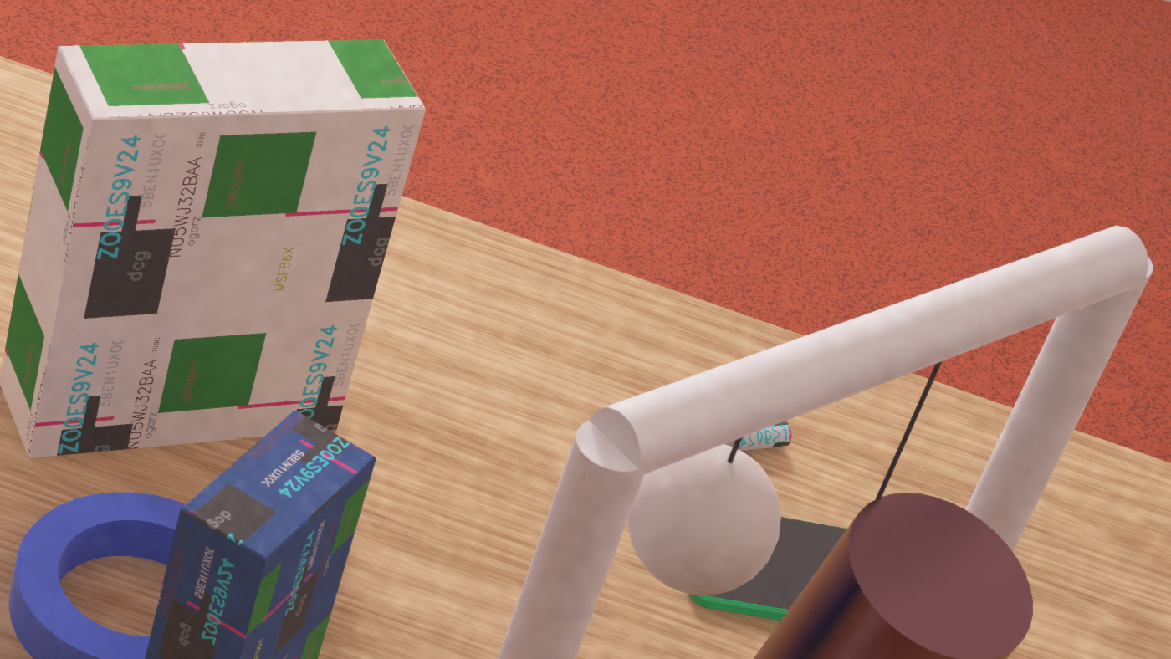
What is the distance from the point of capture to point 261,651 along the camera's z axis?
1136 millimetres

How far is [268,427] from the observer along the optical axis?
4.608 ft

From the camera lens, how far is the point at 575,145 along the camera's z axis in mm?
3210

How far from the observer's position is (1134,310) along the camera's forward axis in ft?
10.671

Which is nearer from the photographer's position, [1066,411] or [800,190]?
[1066,411]

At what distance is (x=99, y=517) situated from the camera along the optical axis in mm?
1297

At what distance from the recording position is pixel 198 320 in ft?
4.378

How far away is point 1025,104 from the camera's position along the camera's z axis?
3560 millimetres

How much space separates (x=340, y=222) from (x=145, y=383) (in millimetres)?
126

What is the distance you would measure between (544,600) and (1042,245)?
242.2 cm

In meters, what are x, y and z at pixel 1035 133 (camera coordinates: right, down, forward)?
(0.575, -0.251, 3.511)

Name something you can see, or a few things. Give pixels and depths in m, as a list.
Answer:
- box (203, 239): 1.301 m

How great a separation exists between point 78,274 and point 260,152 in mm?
103

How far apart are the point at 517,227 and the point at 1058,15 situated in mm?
1073

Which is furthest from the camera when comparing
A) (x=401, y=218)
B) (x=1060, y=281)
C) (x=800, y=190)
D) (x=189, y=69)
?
(x=800, y=190)

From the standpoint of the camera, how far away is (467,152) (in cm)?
314.1

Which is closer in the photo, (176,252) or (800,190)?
(176,252)

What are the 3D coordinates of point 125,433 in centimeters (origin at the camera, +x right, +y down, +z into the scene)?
(-22.9, 5.2, 136.5)
